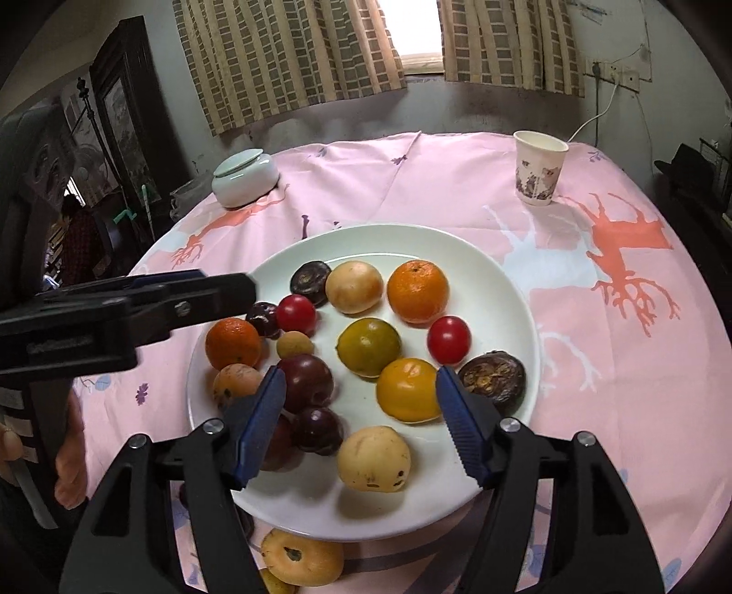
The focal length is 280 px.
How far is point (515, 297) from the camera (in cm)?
17.4
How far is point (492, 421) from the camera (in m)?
0.078
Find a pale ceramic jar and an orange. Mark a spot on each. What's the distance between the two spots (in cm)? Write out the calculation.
Pale ceramic jar: at (250, 172), depth ≈ 45.0 cm
Orange: at (417, 289), depth ≈ 18.9 cm
Difference across the image ≈ 33.3 cm
Depth difference = 45.0 - 18.9 = 26.1 cm
Total distance = sqrt(difference across the image^2 + depth difference^2) = sqrt(33.3^2 + 26.1^2) = 42.3 cm
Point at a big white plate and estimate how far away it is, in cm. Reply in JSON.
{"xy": [306, 500], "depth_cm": 13.2}
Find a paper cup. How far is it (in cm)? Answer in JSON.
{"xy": [540, 153], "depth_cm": 23.9}
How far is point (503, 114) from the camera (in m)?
0.747
